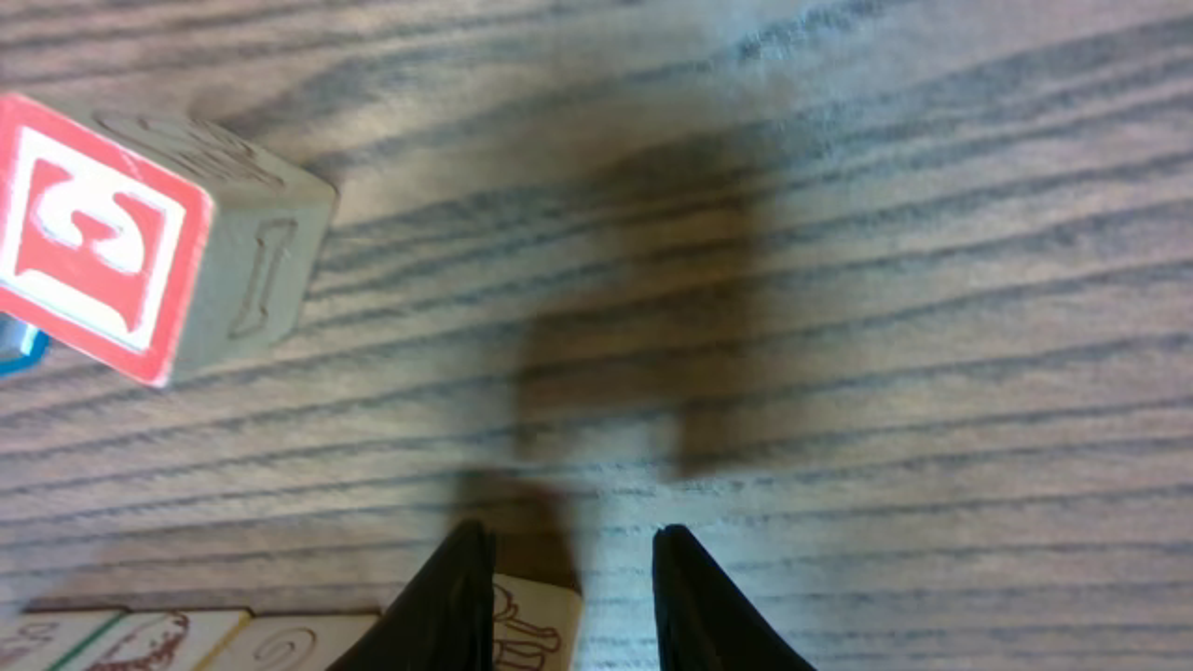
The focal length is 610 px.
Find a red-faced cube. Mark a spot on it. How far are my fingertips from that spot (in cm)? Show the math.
Where the fingertips would meet: pixel (590, 554), depth ≈ 9.5 cm
Red-faced cube: pixel (163, 222), depth ≈ 7.6 cm
Ahead = object depth - fingertip depth = 7.6 - 9.5 = -1.9 cm
Right of the fingertips ≈ -5.4 cm
Down from the fingertips ≈ -4.9 cm
Total distance = √(ahead² + right² + down²) = √((-1.9)² + (-5.4)² + (-4.9)²) = 7.5 cm
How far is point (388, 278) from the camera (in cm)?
10.7
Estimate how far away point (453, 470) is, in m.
0.115
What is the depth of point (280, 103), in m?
0.101
